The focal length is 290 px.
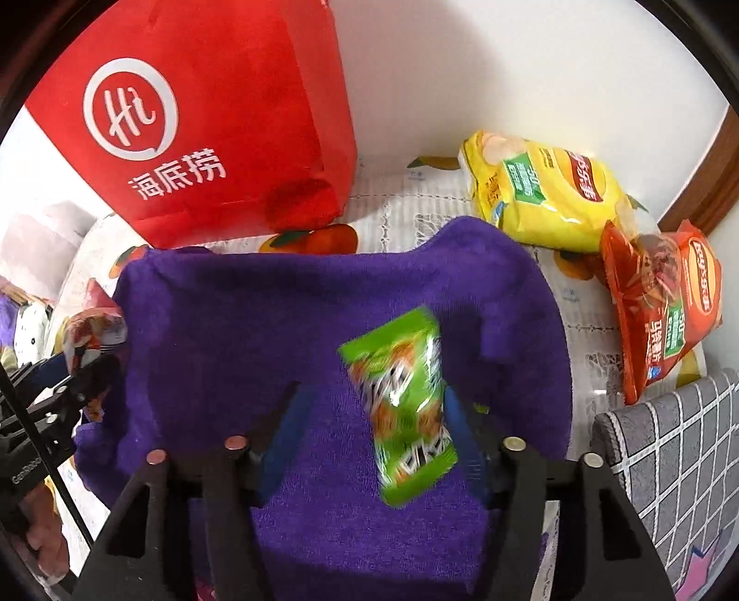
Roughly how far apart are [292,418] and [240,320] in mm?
117

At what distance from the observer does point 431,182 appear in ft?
0.785

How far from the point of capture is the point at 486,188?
0.186m

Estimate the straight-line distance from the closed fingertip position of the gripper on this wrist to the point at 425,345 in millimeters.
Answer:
34

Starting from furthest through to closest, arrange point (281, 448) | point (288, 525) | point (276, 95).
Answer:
point (288, 525)
point (276, 95)
point (281, 448)

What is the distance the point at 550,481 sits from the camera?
0.201ft

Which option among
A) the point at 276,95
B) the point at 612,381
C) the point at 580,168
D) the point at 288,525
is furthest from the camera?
the point at 580,168

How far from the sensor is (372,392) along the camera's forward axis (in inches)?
4.64

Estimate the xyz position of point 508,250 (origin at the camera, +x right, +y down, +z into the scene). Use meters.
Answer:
(0.076, -0.037, 0.149)

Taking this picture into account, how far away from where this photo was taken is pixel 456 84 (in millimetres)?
181

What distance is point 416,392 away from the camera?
11.4 centimetres

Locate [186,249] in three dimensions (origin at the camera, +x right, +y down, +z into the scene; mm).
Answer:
(-160, -54, 198)

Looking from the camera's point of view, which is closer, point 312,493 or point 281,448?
point 281,448

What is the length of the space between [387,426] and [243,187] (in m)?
0.171

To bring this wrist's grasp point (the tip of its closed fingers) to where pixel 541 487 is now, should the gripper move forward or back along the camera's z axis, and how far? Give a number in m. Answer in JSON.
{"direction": "back", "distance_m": 0.074}

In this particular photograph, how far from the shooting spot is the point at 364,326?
0.174 m

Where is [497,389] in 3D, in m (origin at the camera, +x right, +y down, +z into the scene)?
(0.065, 0.041, 0.140)

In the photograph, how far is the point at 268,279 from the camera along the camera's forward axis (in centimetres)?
17.6

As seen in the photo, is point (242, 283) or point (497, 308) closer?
point (497, 308)

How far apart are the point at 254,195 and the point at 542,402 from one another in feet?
0.708

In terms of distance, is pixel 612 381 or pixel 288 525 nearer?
pixel 288 525

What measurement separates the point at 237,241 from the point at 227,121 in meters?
0.123

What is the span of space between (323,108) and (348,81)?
0.294ft

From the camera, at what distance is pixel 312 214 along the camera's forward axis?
19.9 cm

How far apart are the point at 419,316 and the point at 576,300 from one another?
150mm

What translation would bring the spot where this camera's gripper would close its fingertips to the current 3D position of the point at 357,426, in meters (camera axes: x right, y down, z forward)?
(-0.012, 0.027, 0.025)

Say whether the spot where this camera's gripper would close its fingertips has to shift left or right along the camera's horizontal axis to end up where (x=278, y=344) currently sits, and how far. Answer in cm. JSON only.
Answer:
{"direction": "left", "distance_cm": 6.4}
